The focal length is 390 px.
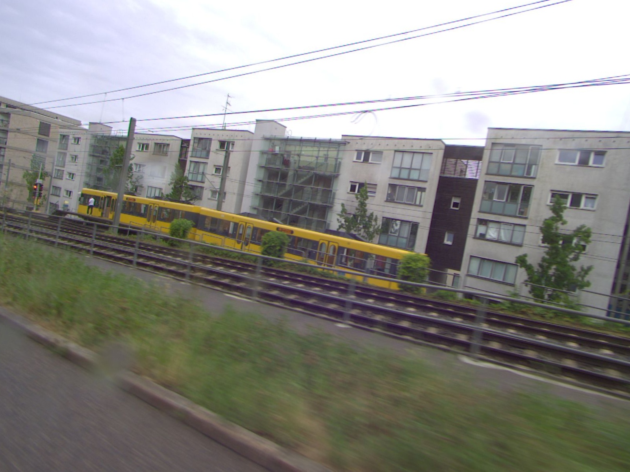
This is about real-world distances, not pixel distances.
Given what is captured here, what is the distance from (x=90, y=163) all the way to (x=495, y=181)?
56019 mm

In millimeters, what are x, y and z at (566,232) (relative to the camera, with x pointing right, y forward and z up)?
(16565, 24577, 247)

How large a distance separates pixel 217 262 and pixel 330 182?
2300cm

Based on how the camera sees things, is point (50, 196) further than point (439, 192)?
Yes

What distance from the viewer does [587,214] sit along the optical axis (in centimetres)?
2397

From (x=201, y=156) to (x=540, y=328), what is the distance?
42921mm

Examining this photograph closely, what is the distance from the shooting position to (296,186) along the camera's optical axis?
3739 centimetres

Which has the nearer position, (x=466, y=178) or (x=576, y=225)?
(x=576, y=225)

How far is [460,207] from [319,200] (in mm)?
13347

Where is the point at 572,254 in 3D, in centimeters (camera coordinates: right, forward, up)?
(1678, 2418, -115)

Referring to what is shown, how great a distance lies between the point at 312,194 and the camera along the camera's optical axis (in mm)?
36052

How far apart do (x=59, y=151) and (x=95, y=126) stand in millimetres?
12410

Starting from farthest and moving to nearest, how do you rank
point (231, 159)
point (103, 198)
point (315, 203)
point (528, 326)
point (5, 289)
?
1. point (231, 159)
2. point (103, 198)
3. point (315, 203)
4. point (528, 326)
5. point (5, 289)

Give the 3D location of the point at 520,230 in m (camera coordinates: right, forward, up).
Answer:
(14.44, 26.36, 0.37)

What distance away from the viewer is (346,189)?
3460 cm

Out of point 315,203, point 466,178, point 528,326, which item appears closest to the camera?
point 528,326

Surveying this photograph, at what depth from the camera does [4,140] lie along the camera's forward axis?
240 ft

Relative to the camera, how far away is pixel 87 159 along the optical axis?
5994 cm

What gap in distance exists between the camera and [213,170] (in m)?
45.0

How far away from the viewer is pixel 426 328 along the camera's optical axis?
842 cm

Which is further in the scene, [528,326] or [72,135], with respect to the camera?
[72,135]

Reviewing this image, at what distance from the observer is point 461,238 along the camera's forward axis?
29.6m

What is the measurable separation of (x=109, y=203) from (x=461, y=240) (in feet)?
119
